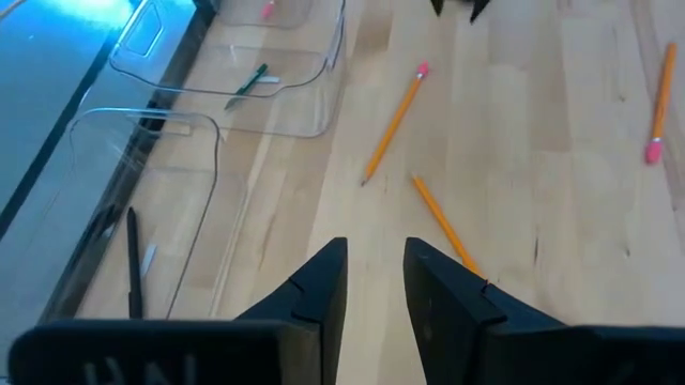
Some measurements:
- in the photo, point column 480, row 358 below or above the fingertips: below
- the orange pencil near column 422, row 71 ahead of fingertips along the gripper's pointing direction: 0.405 m
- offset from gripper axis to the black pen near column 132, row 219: left 0.266 m and down 0.111 m
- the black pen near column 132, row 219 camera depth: 0.412 m
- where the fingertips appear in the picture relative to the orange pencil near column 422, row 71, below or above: below
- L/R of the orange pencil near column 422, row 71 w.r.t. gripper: right
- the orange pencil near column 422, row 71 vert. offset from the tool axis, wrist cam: up 0.055 m
